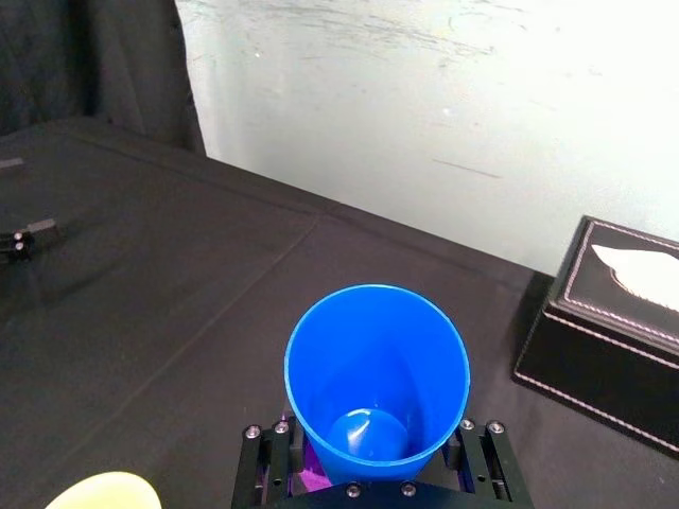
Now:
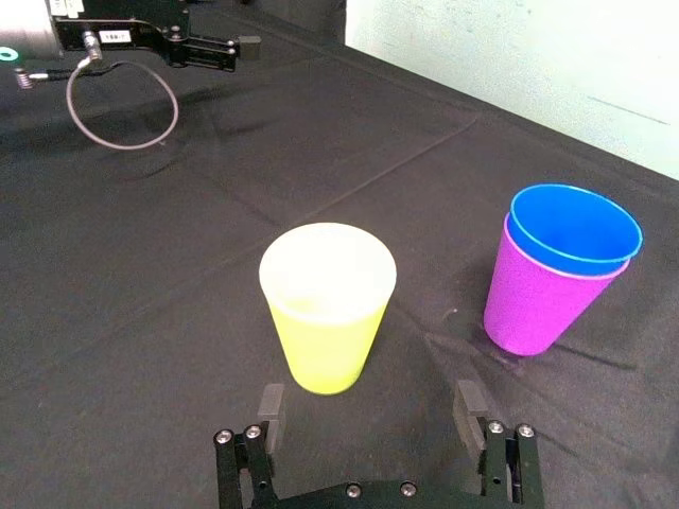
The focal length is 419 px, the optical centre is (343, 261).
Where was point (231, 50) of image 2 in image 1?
[19, 245]
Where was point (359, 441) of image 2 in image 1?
out of view
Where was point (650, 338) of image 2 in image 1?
hidden
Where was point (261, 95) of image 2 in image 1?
[97, 236]
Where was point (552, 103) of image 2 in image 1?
[403, 166]
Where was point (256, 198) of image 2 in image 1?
[82, 381]
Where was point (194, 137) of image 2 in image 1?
[17, 310]
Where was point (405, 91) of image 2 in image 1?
[248, 201]
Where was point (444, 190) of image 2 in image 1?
[279, 322]
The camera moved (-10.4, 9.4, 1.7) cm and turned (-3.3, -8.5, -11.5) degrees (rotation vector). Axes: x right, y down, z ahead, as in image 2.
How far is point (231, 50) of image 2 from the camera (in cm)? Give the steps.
Same point in image 1: (19, 245)
Lens distortion: small
Corrected for the turn = (19, 245) rotated by (3.3, 8.5, 11.5) degrees = (117, 170)
Parallax in y = 170 - 50 = 120 px
Pixels from centre = 170 - 261 = -91 px
Depth = (focal length * move down - pixels from centre * move ahead) / parallax = (419 * 9.4 - (-91) * 1.7) / 120 = (3938.6 - (-154.7)) / 120 = 4093.3 / 120 = 34.1 cm
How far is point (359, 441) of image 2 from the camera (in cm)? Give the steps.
Same point in image 1: out of view, so can't triangulate
Depth: about 22.1 cm
